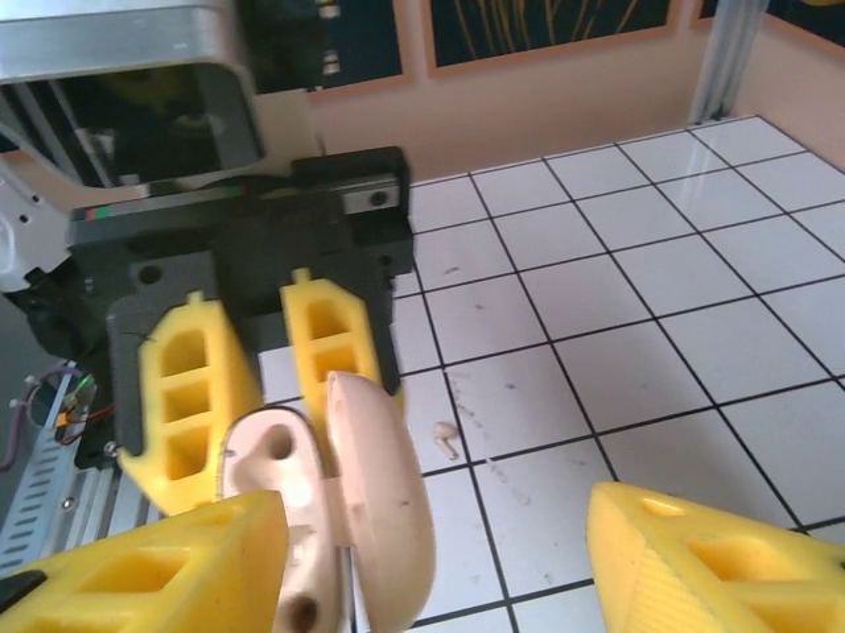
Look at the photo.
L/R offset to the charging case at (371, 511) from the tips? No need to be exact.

Left by 12 mm.

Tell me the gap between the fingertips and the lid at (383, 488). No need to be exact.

12 mm.

